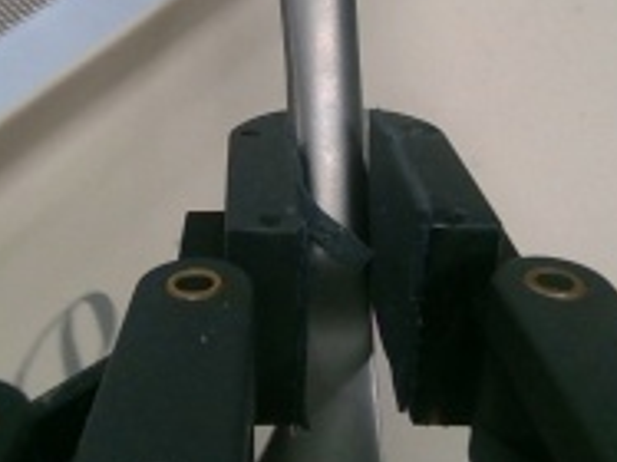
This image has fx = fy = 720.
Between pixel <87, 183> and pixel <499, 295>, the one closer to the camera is pixel <499, 295>.
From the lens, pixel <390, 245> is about 0.090 m away.
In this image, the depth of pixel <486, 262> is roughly 0.080 m.
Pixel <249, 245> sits 0.078 m from the camera.
